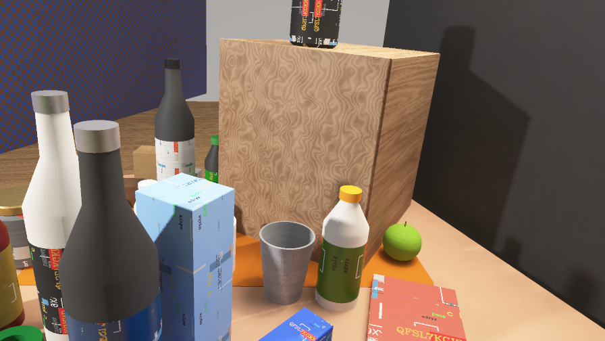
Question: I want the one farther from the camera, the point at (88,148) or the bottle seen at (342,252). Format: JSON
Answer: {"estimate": "bottle seen at (342,252)"}

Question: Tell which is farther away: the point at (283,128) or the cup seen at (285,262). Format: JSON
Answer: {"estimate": "point at (283,128)"}

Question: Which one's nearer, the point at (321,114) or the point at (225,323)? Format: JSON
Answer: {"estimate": "point at (225,323)"}

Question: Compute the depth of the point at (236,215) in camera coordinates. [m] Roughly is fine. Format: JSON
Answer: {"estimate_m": 0.74}

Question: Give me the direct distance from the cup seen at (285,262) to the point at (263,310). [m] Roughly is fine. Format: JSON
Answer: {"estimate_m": 0.08}

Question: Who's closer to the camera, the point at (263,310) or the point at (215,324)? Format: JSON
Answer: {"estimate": "point at (215,324)"}

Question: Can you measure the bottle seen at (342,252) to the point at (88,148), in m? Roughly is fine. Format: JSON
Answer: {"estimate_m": 0.35}

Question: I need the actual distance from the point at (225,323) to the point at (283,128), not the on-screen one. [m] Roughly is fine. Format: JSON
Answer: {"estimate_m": 0.31}

